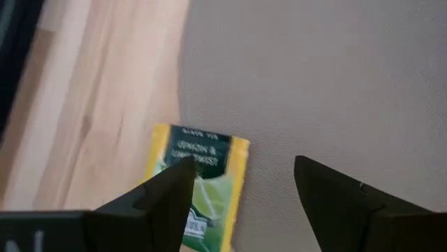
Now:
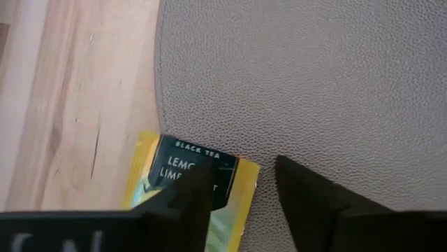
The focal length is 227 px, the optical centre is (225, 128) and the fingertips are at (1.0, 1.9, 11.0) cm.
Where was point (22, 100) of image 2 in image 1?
[61, 93]
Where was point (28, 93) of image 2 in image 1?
[67, 87]
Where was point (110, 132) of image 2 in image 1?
[132, 120]
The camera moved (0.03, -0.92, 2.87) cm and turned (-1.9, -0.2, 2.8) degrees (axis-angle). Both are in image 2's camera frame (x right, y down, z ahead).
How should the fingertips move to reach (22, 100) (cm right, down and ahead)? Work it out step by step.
Same point in image 1: (61, 93)
Lens distortion: small
With the camera's turn undone = (61, 93) rotated by (1.9, 0.2, -2.8) degrees = (60, 93)
Disparity in x = 60 - 22 = 38 px
Pixels from centre = 60 - 225 = -165 px
Depth = (focal length * move right - pixels from centre * move ahead) / disparity = (227 * 0.03 - (-165) * 2.87) / 38 = (6.81 - (-473.55)) / 38 = 480.36 / 38 = 12.6 cm
Right of the camera = (x - centre x) * depth / focal length = (22 - 225) * 12.6 / 227 = -11.3 cm
Down from the camera = (y - centre y) * depth / focal length = (100 - 128) * 12.6 / 227 = -1.6 cm
Offset = (right, down, depth) - fingertips = (-11.3, -1.6, 12.6) - (1.0, 1.9, 11.0) = (-12.3, -3.5, 1.6) cm
Between the fingers? no
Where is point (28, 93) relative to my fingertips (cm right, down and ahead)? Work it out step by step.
Same point in image 1: (67, 87)
Lens distortion: small
With the camera's turn undone = (67, 87) rotated by (1.9, 0.2, -2.8) degrees = (65, 87)
Disparity in x = 65 - 28 = 37 px
Pixels from centre = 65 - 225 = -160 px
Depth = (focal length * move right - pixels from centre * move ahead) / disparity = (227 * 0.03 - (-160) * 2.87) / 37 = (6.81 - (-459.2)) / 37 = 466.01 / 37 = 12.6 cm
Right of the camera: about -11.1 cm
Down from the camera: about -1.9 cm
Offset = (right, down, depth) - fingertips = (-11.1, -1.9, 12.6) - (1.0, 1.9, 11.0) = (-12.1, -3.8, 1.6) cm
Between the fingers? no
